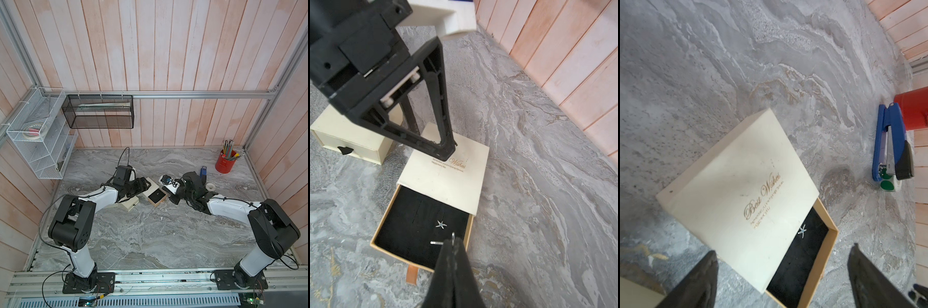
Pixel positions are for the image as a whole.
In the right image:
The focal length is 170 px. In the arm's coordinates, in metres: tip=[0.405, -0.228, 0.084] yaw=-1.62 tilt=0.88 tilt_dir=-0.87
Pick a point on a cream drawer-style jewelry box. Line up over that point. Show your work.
Cream drawer-style jewelry box: pixel (739, 191)
Where the gripper would land: (752, 238)
Gap right in the picture ≈ -0.012 m
Gap up in the picture ≈ 0.030 m
Picture right, in the arm's axes = (cos(yaw), sin(yaw)) = (cos(-1.62), sin(-1.62)) = (-0.049, -0.999)
Picture up, in the arm's axes = (-sin(yaw), cos(yaw)) = (0.999, -0.049)
Move = gap right × picture right + gap up × picture up = -0.012 × (-0.049, -0.999) + 0.030 × (0.999, -0.049) = (0.031, 0.011) m
New position = tip + move = (0.405, -0.228) + (0.031, 0.011) = (0.436, -0.217) m
Length of the move = √(0.031² + 0.011²) = 0.033 m
Already lined up (within 0.02 m)? 0.033 ≥ 0.02, so no
